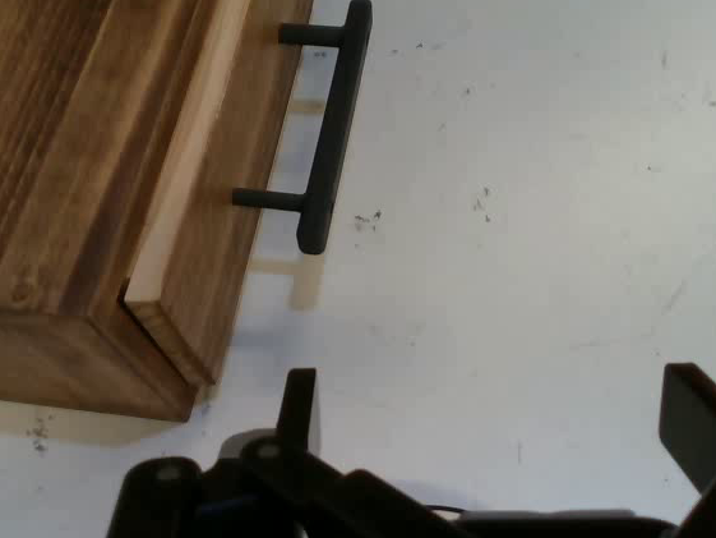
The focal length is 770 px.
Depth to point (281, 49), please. 495 millimeters, roughly.
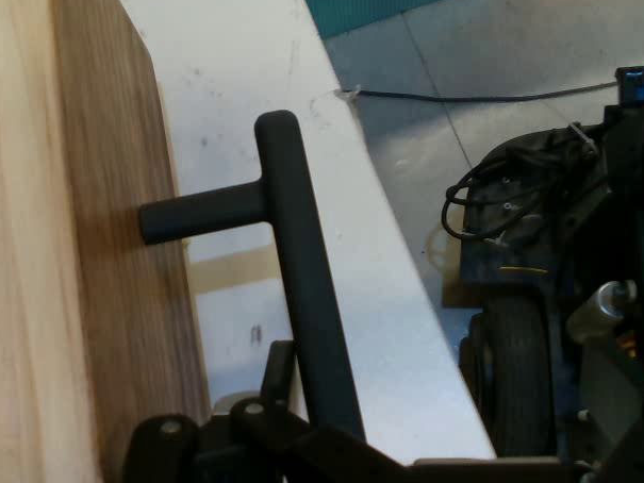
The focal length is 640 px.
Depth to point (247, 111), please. 309 millimeters, roughly.
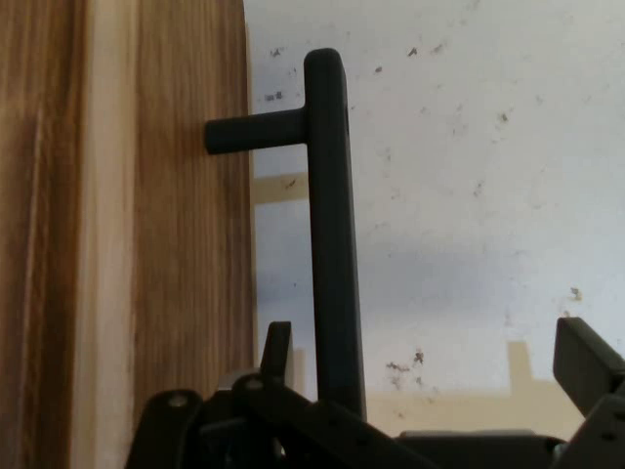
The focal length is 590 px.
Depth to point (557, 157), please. 265 millimeters, roughly.
